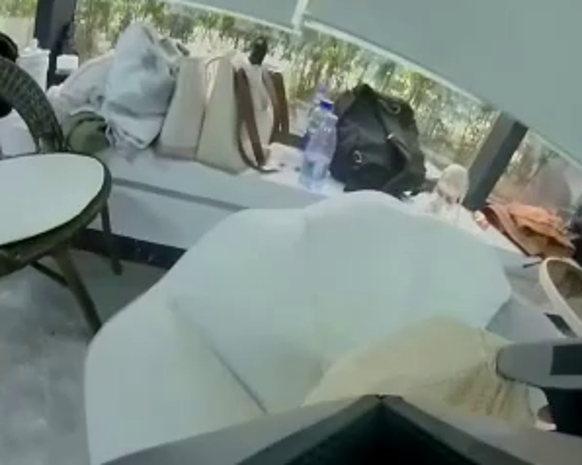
Input: Which one's nearer, the spot at pixel (497, 67) or the spot at pixel (235, 395)? Reply in plain English.
Output: Of the spot at pixel (497, 67) and the spot at pixel (235, 395), nearest the camera position is the spot at pixel (235, 395).
Input: Which one's nearer, the spot at pixel (207, 155) or the spot at pixel (461, 305)? Reply in plain English.
Output: Of the spot at pixel (207, 155) and the spot at pixel (461, 305), nearest the camera position is the spot at pixel (461, 305).
Input: Which one's nearer, the spot at pixel (540, 241) or the spot at pixel (129, 163)? Reply in plain English.
Output: Of the spot at pixel (540, 241) and the spot at pixel (129, 163), nearest the camera position is the spot at pixel (129, 163).
Input: Can you measure the spot at pixel (235, 395) to the spot at pixel (463, 188)? Reply in plain English.
Output: Straight-line distance, the spot at pixel (235, 395) to the spot at pixel (463, 188): 32.5 inches.
